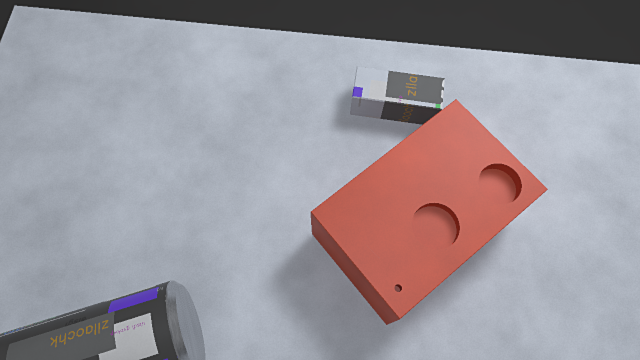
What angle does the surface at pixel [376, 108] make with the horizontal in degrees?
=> 90
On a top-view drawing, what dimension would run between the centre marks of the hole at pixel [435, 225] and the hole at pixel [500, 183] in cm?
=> 5.3
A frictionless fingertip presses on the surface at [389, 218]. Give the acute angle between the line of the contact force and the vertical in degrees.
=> 0
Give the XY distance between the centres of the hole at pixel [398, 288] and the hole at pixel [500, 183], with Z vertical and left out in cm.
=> 9.8
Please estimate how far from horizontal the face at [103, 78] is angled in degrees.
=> 0
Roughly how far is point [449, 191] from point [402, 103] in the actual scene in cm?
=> 9.1
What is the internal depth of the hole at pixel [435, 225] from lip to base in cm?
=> 0.8
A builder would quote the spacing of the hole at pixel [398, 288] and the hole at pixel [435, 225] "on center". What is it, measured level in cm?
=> 4.7
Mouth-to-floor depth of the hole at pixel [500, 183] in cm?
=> 1.0
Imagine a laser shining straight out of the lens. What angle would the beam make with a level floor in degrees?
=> 70
